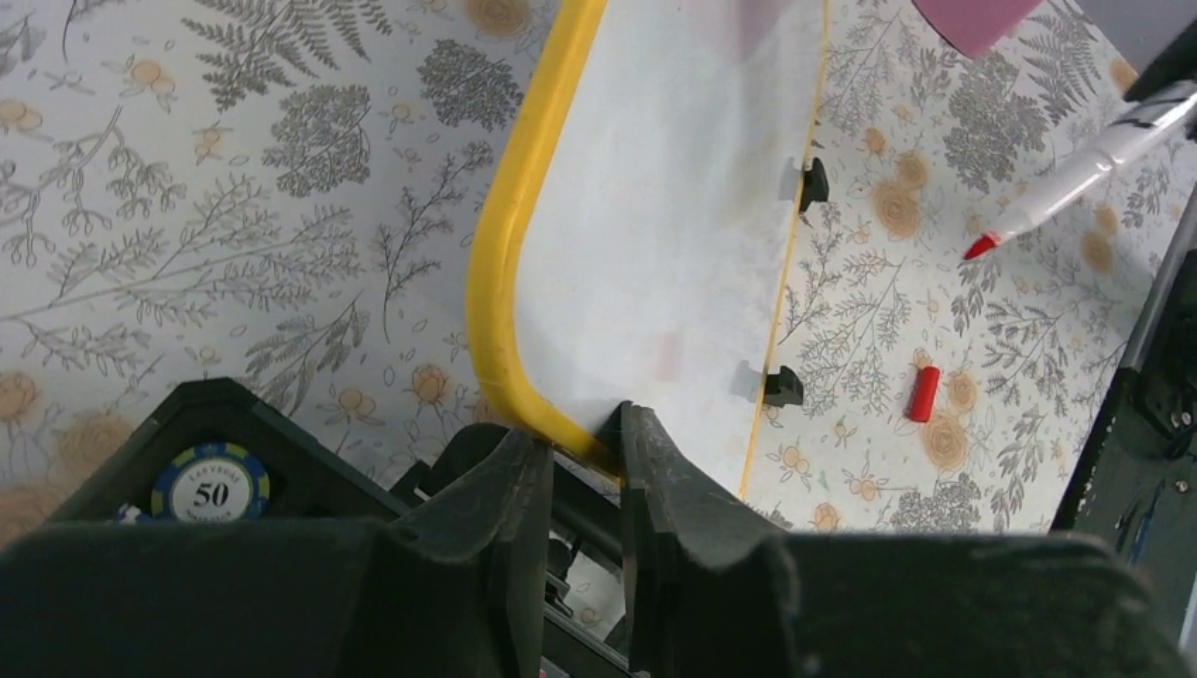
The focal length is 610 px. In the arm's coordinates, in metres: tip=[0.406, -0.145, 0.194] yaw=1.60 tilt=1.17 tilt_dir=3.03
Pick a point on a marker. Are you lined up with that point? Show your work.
Marker: at (1149, 123)
Going straight down, the gripper lands at: (592, 421)
Gap right in the picture: about 0.111 m
Gap up in the picture: about 0.063 m
Picture right, in the arm's axes = (cos(yaw), sin(yaw)) = (cos(1.60), sin(1.60)) = (-0.029, 1.000)
Picture up, in the arm's axes = (-sin(yaw), cos(yaw)) = (-1.000, -0.029)
Move = gap right * picture right + gap up * picture up = 0.111 * (-0.029, 1.000) + 0.063 * (-1.000, -0.029) = (-0.066, 0.109) m
Goal = tip + move = (0.406, -0.145) + (-0.066, 0.109) = (0.340, -0.036) m
Distance to move = sqrt((-0.066)^2 + 0.109^2) = 0.127 m
Lined up (within 0.02 m)? 0.127 >= 0.02, so no
